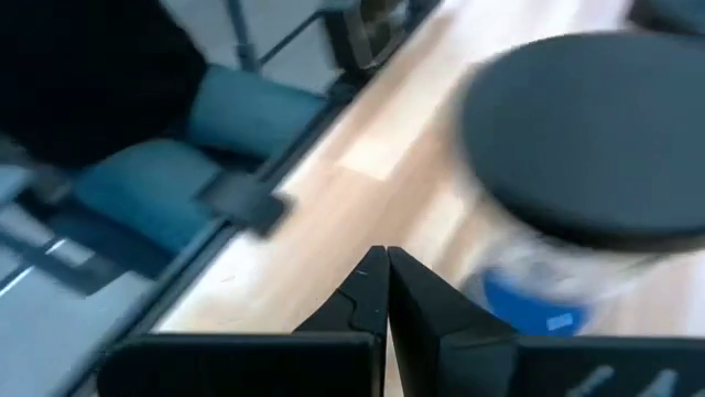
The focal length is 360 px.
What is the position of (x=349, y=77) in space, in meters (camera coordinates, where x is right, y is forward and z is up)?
(-0.002, 0.236, 0.081)

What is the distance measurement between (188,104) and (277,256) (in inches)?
20.99

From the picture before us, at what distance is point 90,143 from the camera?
21.29 inches

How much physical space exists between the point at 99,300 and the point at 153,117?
934 millimetres

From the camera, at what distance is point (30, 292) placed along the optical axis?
1.279 metres

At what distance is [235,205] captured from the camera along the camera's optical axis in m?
0.189

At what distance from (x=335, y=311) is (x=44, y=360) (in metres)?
1.474

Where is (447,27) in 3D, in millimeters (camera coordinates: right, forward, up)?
(71, 264, 129)

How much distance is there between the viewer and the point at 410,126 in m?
0.208

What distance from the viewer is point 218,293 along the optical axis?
16.8 centimetres

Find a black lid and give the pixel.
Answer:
(596, 143)

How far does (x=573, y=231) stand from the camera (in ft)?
0.222

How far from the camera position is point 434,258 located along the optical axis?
0.154 metres

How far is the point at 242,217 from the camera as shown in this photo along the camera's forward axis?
0.184 metres

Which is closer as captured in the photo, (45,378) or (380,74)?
(380,74)

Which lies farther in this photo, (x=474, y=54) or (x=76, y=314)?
(x=76, y=314)
